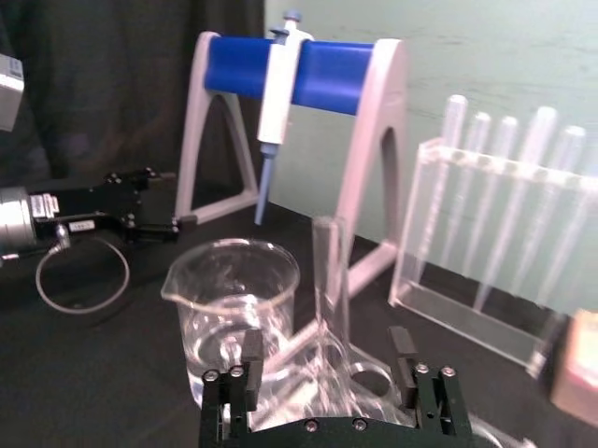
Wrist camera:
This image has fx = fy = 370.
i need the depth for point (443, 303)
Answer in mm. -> 425 mm
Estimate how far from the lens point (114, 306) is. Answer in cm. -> 40.9 cm
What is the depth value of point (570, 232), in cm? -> 31.4 cm
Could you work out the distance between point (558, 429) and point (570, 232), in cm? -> 16.4 cm
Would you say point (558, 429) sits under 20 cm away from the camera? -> No
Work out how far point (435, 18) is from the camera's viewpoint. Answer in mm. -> 672 mm
